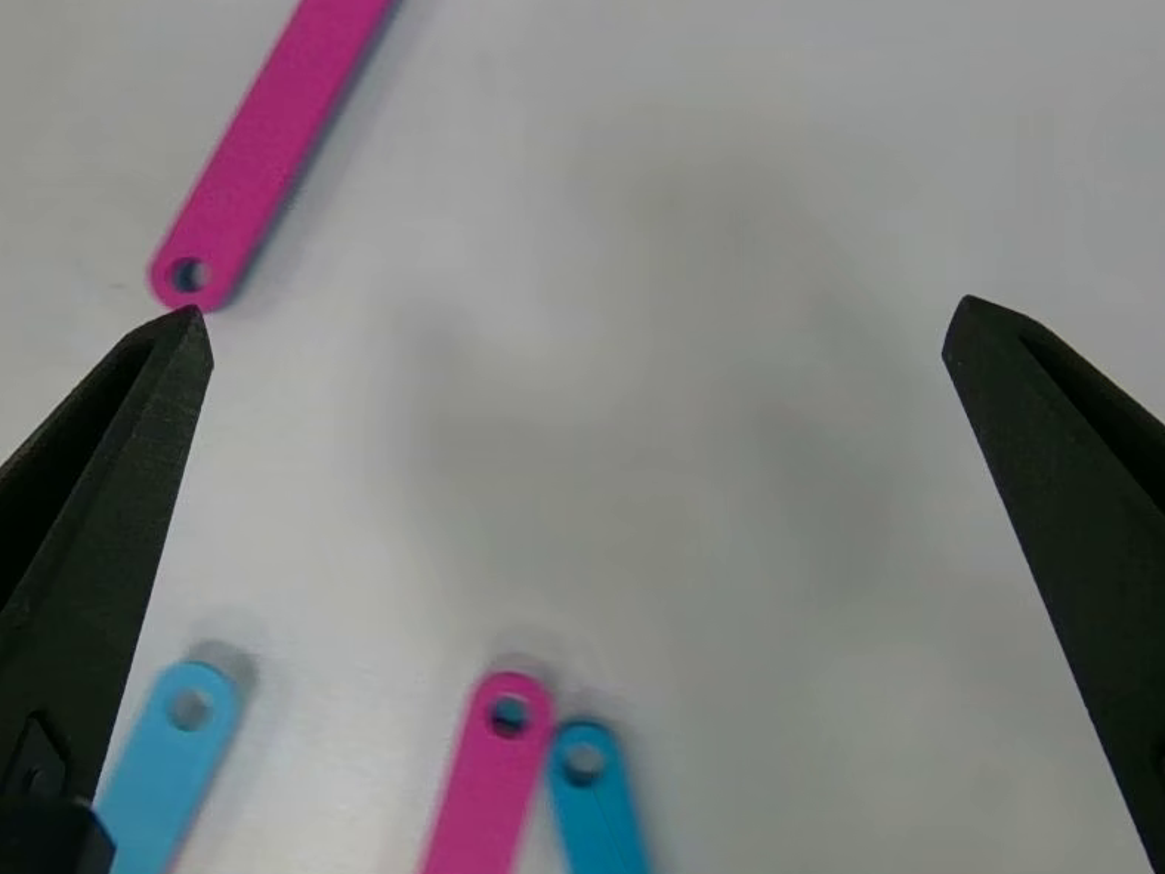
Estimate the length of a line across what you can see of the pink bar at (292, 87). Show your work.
Actual span ≈ 2.2 cm
Opposite edges: (260, 69), (333, 111)
Span in the image = √((333 − 260)² + (111 − 69)²) = 84 px
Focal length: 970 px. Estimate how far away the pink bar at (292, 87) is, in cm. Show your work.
Depth = focal length × actual span / span in the image = 970 × 2.2 / 84 = 25.4 cm
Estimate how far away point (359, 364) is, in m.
0.24
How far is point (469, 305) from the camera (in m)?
0.24
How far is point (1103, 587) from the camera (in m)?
0.09
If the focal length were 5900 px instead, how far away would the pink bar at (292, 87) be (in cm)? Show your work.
Depth = focal length × actual span / span in the image = 5900 × 2.2 / 84 = 154.5 cm
